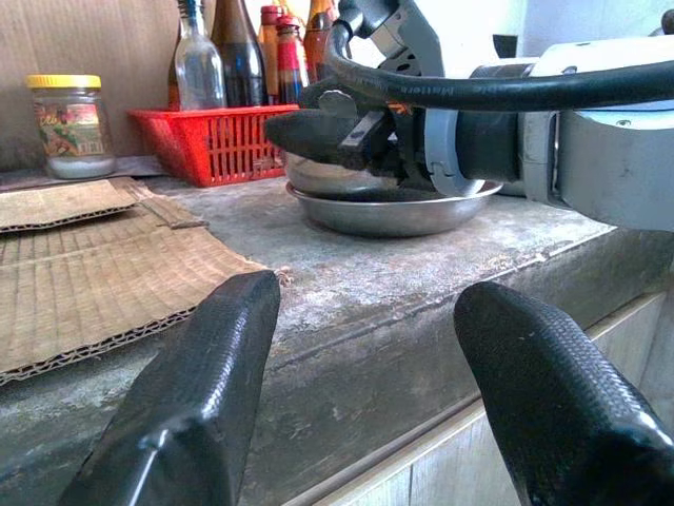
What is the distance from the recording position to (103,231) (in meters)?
0.31

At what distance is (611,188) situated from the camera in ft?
0.43

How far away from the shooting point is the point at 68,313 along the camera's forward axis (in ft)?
0.62

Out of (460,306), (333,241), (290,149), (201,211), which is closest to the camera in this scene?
(460,306)

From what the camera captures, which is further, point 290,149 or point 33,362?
point 290,149

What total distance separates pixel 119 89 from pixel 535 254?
0.59m

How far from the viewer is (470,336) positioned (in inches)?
3.86

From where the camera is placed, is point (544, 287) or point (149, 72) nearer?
point (544, 287)

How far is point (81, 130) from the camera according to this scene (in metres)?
0.51

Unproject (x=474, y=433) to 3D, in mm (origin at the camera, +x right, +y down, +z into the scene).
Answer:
(84, 114, 269)

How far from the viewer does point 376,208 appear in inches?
10.61

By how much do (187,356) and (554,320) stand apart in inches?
2.38

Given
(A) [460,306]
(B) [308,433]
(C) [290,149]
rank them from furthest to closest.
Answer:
(C) [290,149] → (B) [308,433] → (A) [460,306]

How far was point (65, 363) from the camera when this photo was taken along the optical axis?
0.493 feet

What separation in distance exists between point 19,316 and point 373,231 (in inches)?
7.73

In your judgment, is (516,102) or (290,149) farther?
(290,149)

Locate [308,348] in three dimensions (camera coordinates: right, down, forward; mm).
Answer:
(-14, 40, 179)

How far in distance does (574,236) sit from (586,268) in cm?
2.5

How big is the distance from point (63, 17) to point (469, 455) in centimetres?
67.0

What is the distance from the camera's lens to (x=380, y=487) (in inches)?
8.98

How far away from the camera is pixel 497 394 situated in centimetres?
8.3

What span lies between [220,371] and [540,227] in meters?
0.30

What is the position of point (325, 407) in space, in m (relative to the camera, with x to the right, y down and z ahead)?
(-0.007, 0.068, 0.188)
